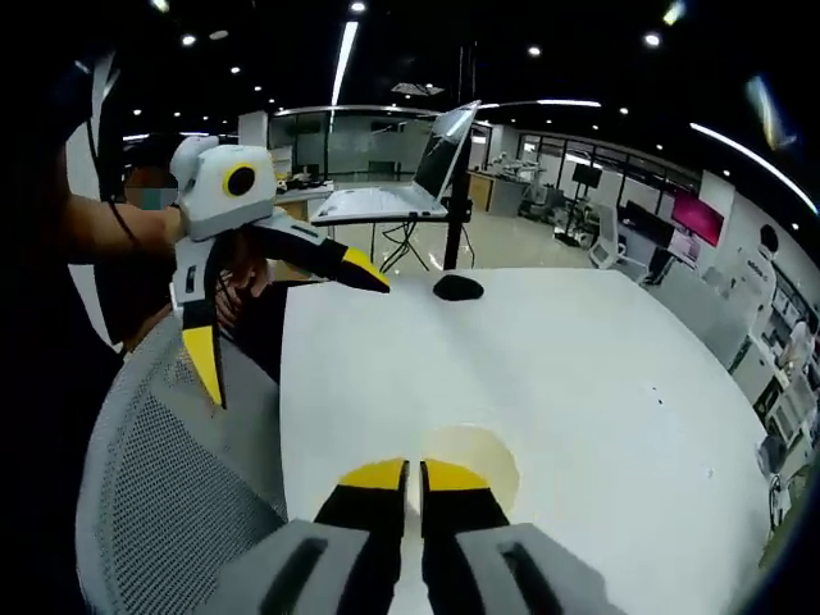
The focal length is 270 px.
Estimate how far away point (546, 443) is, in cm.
28.3
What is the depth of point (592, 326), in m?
0.51
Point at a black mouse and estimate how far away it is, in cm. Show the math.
Location: (458, 287)
Endpoints: (433, 287), (482, 287)
Apparent size = 482 − 433 = 49 px
Actual size ≈ 10.4 cm
Distance = focal length × actual size / apparent size = 270 × 10.4 / 49 = 57.3 cm
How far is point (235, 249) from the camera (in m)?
0.19
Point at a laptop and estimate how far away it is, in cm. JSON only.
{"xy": [440, 163], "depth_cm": 48.9}
